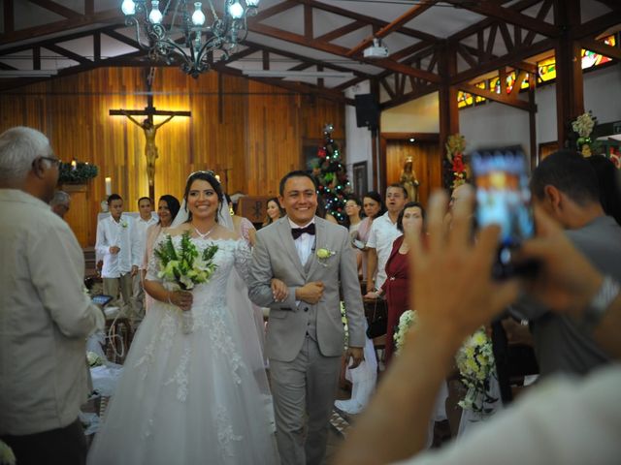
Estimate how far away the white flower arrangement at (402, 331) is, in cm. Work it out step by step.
Opposite edges: (414, 311), (395, 350)
Real span: about 28.5 cm
Span in pixels = sqrt((414 - 395)^2 + (350 - 311)^2) = 43 px
Focal length: about 680 px
Distance from the camera = focal length * real span / span in pixels = 680 * 28.5 / 43 = 450.7 cm
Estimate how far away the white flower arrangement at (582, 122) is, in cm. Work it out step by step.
Opposite edges: (591, 112), (573, 132)
Real span: about 32.6 cm
Span in pixels = sqrt((591 - 573)^2 + (132 - 112)^2) = 27 px
Distance from the camera = focal length * real span / span in pixels = 680 * 32.6 / 27 = 821.0 cm
